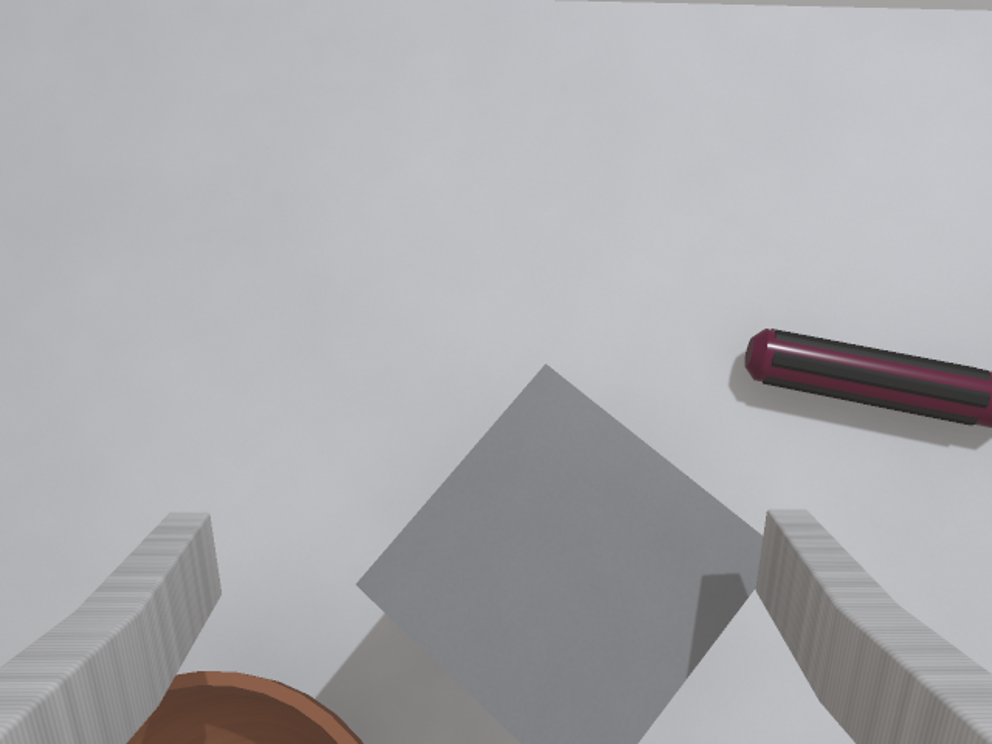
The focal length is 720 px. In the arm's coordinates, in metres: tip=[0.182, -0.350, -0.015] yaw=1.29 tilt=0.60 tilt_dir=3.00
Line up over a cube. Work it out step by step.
Cube: pixel (568, 572)
Going straight down, the gripper lands at: (498, 554)
Offset right in the image ≈ 0.013 m
Offset up in the image ≈ -0.003 m
Image right, in the arm's axes = (cos(yaw), sin(yaw)) = (cos(1.29), sin(1.29)) = (0.277, 0.961)
Image up, in the arm's axes = (-sin(yaw), cos(yaw)) = (-0.961, 0.277)
Move = offset right · image right + offset up · image up = 0.013 · (0.277, 0.961) + (-0.003) · (-0.961, 0.277) = (0.006, 0.012) m
Target = tip + move = (0.182, -0.350) + (0.006, 0.012) = (0.188, -0.338) m
Length of the move = √(0.006² + 0.012²) = 0.013 m
Lined up already (within 0.02 m)? 0.013 < 0.02, so yes
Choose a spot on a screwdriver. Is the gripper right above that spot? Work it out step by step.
Screwdriver: pixel (871, 377)
Going straight down, the gripper lands at: (498, 554)
Offset right in the image ≈ 0.095 m
Offset up in the image ≈ 0.045 m
Image right, in the arm's axes = (cos(yaw), sin(yaw)) = (cos(1.29), sin(1.29)) = (0.277, 0.961)
Image up, in the arm's axes = (-sin(yaw), cos(yaw)) = (-0.961, 0.277)
Move = offset right · image right + offset up · image up = 0.095 · (0.277, 0.961) + 0.045 · (-0.961, 0.277) = (-0.017, 0.104) m
Target = tip + move = (0.182, -0.350) + (-0.017, 0.104) = (0.165, -0.246) m
Length of the move = √((-0.017)² + 0.104²) = 0.105 m
Lined up (within 0.02 m)? 0.105 ≥ 0.02, so no
